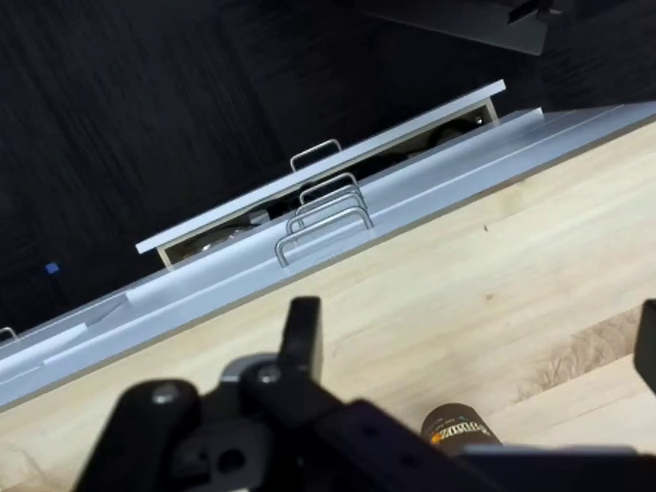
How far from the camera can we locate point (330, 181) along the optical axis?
42.61 inches

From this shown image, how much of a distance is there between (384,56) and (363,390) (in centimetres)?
97.5

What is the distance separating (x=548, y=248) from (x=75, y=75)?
1193 millimetres

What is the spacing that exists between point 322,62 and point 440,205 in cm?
88.1

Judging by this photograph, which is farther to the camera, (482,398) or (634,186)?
(482,398)

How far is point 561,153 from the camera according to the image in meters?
0.53

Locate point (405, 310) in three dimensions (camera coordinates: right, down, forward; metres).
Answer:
(0.070, 0.059, 0.526)

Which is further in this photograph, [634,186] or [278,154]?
[278,154]

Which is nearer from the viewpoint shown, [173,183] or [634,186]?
[634,186]

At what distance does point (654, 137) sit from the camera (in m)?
0.49

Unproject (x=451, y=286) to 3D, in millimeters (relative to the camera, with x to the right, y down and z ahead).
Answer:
(112, 36, 521)

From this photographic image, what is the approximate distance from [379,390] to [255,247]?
420mm

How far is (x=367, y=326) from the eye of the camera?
52.9 centimetres

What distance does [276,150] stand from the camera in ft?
4.51

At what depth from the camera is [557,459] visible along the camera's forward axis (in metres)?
0.09

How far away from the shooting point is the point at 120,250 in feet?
4.69

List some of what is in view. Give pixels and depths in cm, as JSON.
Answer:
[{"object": "cup", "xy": [458, 427], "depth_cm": 47.0}]

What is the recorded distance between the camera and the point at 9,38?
1345 mm
